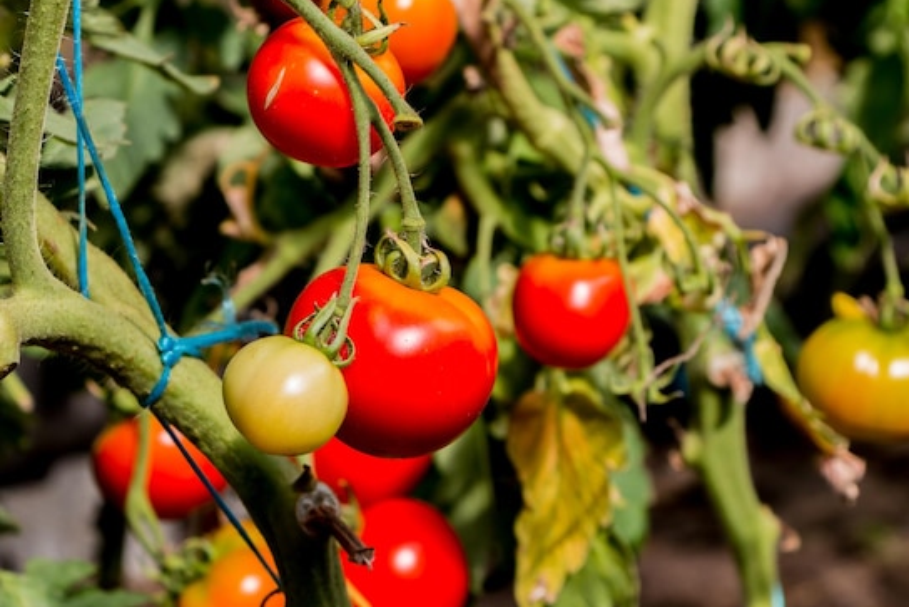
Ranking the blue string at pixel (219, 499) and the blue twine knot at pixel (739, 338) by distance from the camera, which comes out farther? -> Of the blue string at pixel (219, 499) and the blue twine knot at pixel (739, 338), the one sitting further away is the blue twine knot.
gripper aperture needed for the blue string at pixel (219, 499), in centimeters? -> The span of the blue string at pixel (219, 499) from edge to edge is 0.2 cm.
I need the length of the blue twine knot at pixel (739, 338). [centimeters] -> The length of the blue twine knot at pixel (739, 338) is about 3.8 cm.
